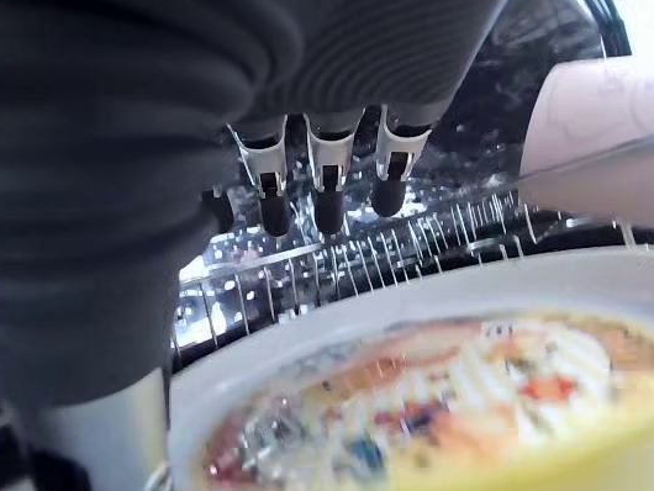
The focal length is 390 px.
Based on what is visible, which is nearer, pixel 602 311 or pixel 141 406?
pixel 141 406

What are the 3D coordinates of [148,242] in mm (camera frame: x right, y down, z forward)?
(-27, 0, 57)

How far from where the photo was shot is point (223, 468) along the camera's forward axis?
0.400 ft

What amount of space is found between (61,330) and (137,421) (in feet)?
0.07

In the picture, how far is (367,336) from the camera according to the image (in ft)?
0.74

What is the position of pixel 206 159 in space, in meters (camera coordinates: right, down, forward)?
(-0.019, -0.014, 0.062)

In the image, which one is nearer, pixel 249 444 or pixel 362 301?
pixel 249 444

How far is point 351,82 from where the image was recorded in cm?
8.5

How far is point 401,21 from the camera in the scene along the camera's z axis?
7.3 cm

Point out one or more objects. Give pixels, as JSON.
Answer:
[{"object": "yellow bowl", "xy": [444, 449]}, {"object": "dishwasher rack", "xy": [421, 252]}]

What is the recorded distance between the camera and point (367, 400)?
15.5 cm

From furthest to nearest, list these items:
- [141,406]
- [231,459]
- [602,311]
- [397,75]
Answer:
1. [602,311]
2. [231,459]
3. [397,75]
4. [141,406]

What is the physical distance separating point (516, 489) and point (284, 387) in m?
0.12

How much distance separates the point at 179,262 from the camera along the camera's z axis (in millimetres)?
66

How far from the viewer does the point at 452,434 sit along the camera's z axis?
0.12 meters

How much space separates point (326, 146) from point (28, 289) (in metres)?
0.12

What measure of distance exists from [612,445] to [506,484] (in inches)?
0.87

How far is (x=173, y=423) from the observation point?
0.15 metres
